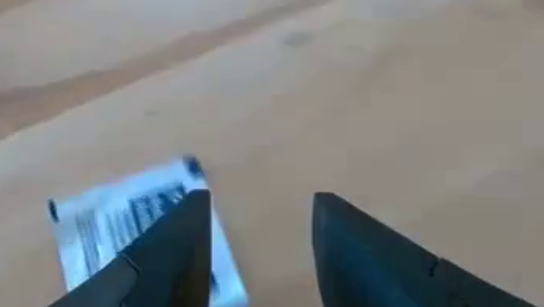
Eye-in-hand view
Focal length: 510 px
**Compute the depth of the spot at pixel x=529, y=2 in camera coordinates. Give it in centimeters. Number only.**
21.0

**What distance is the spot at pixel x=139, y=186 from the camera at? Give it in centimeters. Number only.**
17.0

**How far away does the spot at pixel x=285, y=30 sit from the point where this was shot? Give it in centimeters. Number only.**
20.0

